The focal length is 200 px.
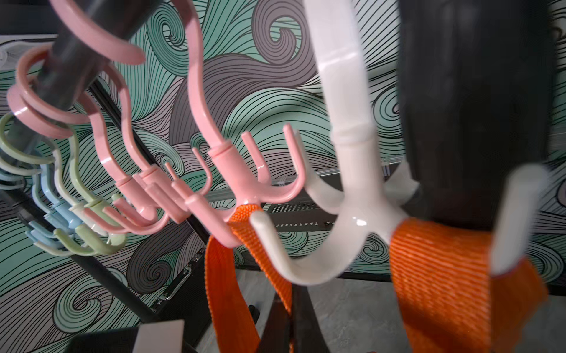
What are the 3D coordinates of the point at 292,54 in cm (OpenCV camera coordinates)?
(1.1, -25.0, 44.3)

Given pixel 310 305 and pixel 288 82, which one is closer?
pixel 310 305

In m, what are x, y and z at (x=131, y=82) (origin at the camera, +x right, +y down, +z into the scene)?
(-0.505, -0.276, 0.639)

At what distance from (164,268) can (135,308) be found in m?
0.41

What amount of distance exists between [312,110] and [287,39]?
0.15m

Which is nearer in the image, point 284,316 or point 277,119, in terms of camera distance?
point 284,316

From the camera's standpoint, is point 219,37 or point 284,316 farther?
point 219,37

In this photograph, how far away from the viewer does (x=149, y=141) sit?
764mm

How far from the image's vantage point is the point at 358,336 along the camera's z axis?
1.776 ft

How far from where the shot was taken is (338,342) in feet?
1.80

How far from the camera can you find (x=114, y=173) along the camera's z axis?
0.15 m

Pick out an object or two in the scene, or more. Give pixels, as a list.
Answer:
- white hook (345, 122)
- pink hook (221, 150)
- rail (77, 61)

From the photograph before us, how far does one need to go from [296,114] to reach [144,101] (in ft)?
1.76

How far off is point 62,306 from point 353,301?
0.85 meters

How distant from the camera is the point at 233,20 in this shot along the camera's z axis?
44.7 centimetres

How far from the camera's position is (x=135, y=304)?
0.44 meters

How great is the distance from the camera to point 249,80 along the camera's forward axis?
0.51m

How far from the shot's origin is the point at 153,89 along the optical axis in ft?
2.05
